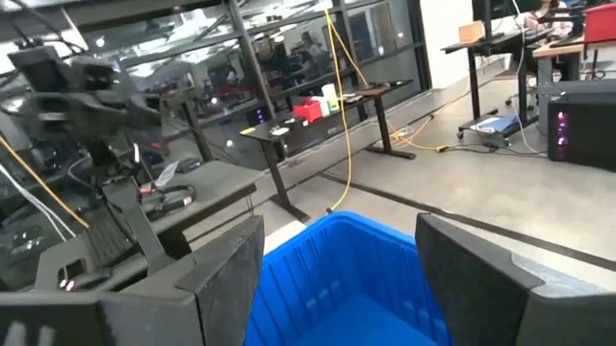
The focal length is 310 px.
Q: How distant is the spot at (500, 178) from the spot at (353, 197) (feet)? Return JSON.
A: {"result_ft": 4.1}
Q: i need the depth for the spot at (265, 123)
Measure in feet. Return JSON.
A: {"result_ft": 9.8}
Q: How far does the camera sit from the spot at (224, 53) (feet)? Return JSON.
A: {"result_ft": 12.2}
Q: How far is the spot at (500, 178) from me, looking through this camera (feet)? Return JSON.
A: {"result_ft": 8.4}
